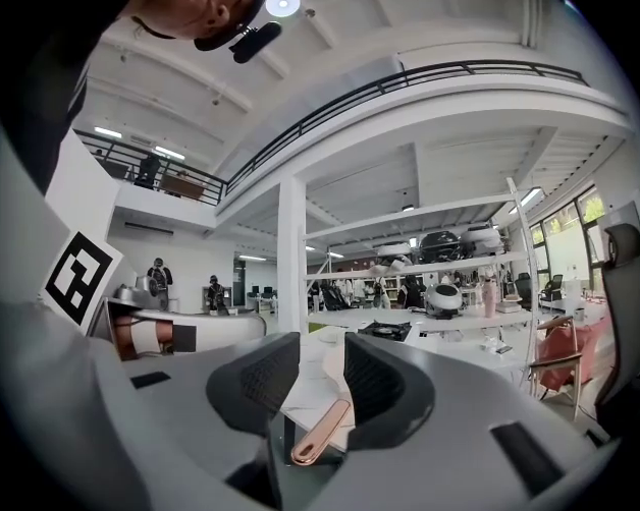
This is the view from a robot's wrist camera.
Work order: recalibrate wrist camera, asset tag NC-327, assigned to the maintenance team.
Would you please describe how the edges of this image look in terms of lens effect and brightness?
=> The image has strong fisheye distortion, and its corners darken to black.
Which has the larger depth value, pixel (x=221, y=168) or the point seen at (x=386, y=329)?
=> pixel (x=221, y=168)
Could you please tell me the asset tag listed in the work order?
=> The asset tag listed in the work order is NC-327.
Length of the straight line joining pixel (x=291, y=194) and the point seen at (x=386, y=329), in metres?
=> 1.56 m
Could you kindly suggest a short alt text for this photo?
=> Fisheye view from a gripper in a bright white workshop with a mezzanine, with a copper-coloured handle between its black fingers.
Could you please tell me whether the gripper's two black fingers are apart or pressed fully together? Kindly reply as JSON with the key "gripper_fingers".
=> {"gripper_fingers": "apart"}
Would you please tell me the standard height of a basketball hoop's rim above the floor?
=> A standard basketball rim is 10 feet, or about 3.05 metres, above the floor.
